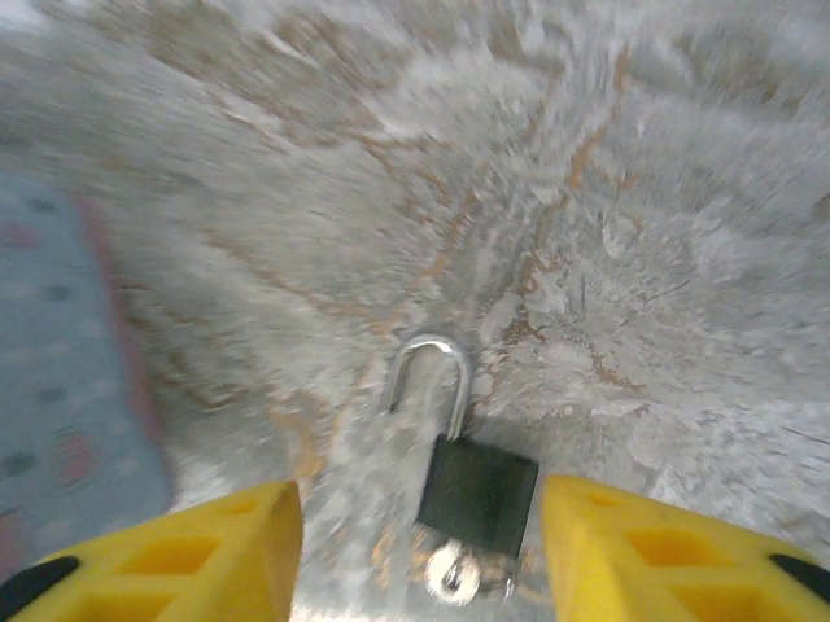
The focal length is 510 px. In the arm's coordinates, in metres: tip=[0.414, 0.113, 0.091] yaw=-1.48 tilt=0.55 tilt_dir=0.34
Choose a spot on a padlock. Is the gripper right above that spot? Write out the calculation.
Padlock: pixel (480, 486)
Where the gripper would land: (452, 443)
Offset right in the image ≈ 0.008 m
Offset up in the image ≈ -0.013 m
Image right, in the arm's axes = (cos(yaw), sin(yaw)) = (cos(-1.48), sin(-1.48)) = (0.091, -0.996)
Image up, in the arm's axes = (-sin(yaw), cos(yaw)) = (0.996, 0.091)
Move = offset right × image right + offset up × image up = 0.008 × (0.091, -0.996) + (-0.013) × (0.996, 0.091) = (-0.012, -0.009) m
New position = tip + move = (0.414, 0.113) + (-0.012, -0.009) = (0.402, 0.104) m
Length of the move = √((-0.012)² + (-0.009)²) = 0.015 m
Lined up (within 0.02 m)? 0.015 < 0.02, so yes
